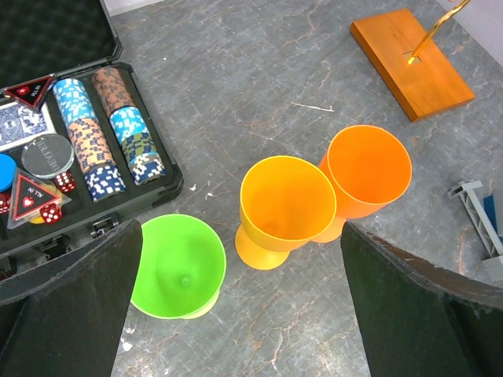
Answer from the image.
If a tool must reach the green cup near (182, 257) from the side facing the orange cup near (365, 162), is that right or left, from the camera's view? Answer: right
Split the photo with one vertical cut so the orange cup near (365, 162) and the green cup near (182, 257) land in different parts: is the green cup near (182, 257) in the left or right part? Answer: left
